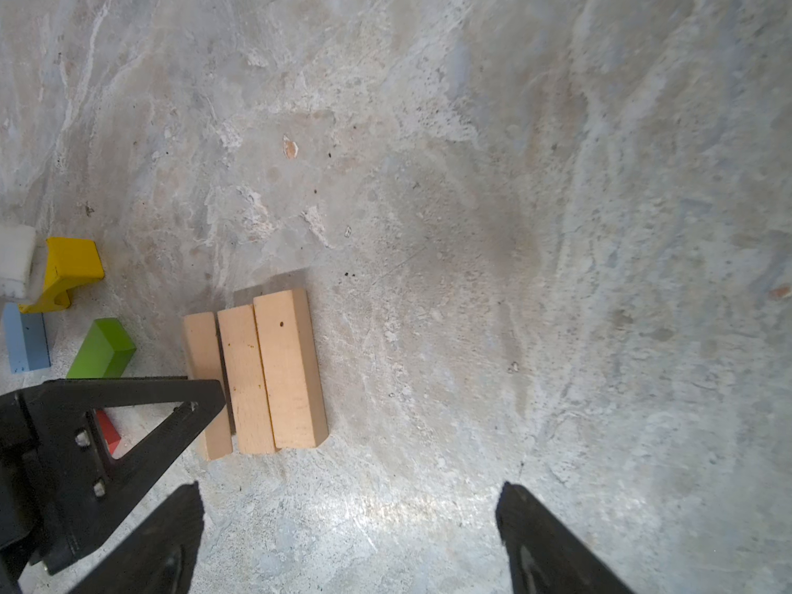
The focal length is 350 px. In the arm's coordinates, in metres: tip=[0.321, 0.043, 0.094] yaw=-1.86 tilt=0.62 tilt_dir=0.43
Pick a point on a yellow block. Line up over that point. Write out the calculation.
Yellow block: pixel (74, 270)
Going straight down, the gripper lands at: (417, 414)
Error right in the picture ≈ -0.227 m
Error up in the picture ≈ 0.071 m
Picture right, in the arm's axes = (cos(yaw), sin(yaw)) = (cos(-1.86), sin(-1.86)) = (-0.285, -0.958)
Picture up, in the arm's axes = (-sin(yaw), cos(yaw)) = (0.958, -0.285)
Move = error right * picture right + error up * picture up = -0.227 * (-0.285, -0.958) + 0.071 * (0.958, -0.285) = (0.133, 0.197) m
Target = tip + move = (0.321, 0.043) + (0.133, 0.197) = (0.454, 0.240) m
Distance to move = sqrt(0.133^2 + 0.197^2) = 0.238 m
Lined up before the move (within 0.02 m)? 0.238 >= 0.02, so no
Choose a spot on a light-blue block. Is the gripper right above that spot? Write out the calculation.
Light-blue block: pixel (26, 340)
Going straight down, the gripper lands at: (417, 414)
Error right in the picture ≈ -0.307 m
Error up in the picture ≈ 0.022 m
Picture right, in the arm's axes = (cos(yaw), sin(yaw)) = (cos(-1.86), sin(-1.86)) = (-0.285, -0.958)
Picture up, in the arm's axes = (-sin(yaw), cos(yaw)) = (0.958, -0.285)
Move = error right * picture right + error up * picture up = -0.307 * (-0.285, -0.958) + 0.022 * (0.958, -0.285) = (0.109, 0.288) m
Target = tip + move = (0.321, 0.043) + (0.109, 0.288) = (0.430, 0.331) m
Distance to move = sqrt(0.109^2 + 0.288^2) = 0.308 m
Lined up (within 0.02 m)? 0.308 >= 0.02, so no
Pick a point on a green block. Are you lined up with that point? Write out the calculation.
Green block: pixel (103, 349)
Going straight down, the gripper lands at: (417, 414)
Error right in the picture ≈ -0.208 m
Error up in the picture ≈ 0.021 m
Picture right, in the arm's axes = (cos(yaw), sin(yaw)) = (cos(-1.86), sin(-1.86)) = (-0.285, -0.958)
Picture up, in the arm's axes = (-sin(yaw), cos(yaw)) = (0.958, -0.285)
Move = error right * picture right + error up * picture up = -0.208 * (-0.285, -0.958) + 0.021 * (0.958, -0.285) = (0.079, 0.193) m
Target = tip + move = (0.321, 0.043) + (0.079, 0.193) = (0.400, 0.236) m
Distance to move = sqrt(0.079^2 + 0.193^2) = 0.209 m
Lined up (within 0.02 m)? 0.209 >= 0.02, so no
